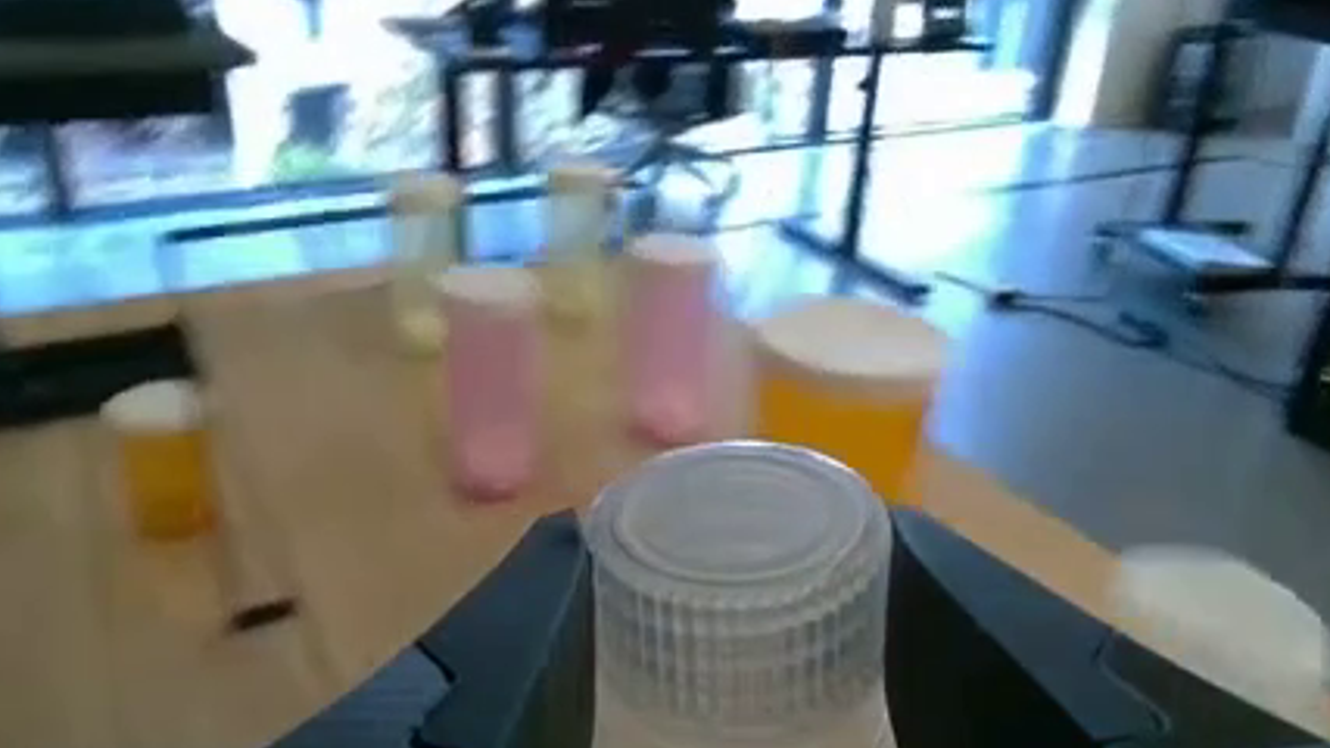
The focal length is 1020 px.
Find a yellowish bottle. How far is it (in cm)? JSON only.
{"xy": [425, 197], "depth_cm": 34.2}
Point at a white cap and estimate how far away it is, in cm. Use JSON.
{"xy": [855, 344], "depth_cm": 22.7}
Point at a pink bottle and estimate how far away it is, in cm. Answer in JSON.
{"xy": [487, 291], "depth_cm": 26.5}
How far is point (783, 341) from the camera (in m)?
0.23
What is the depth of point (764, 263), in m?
3.29
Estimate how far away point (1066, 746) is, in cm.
6.4
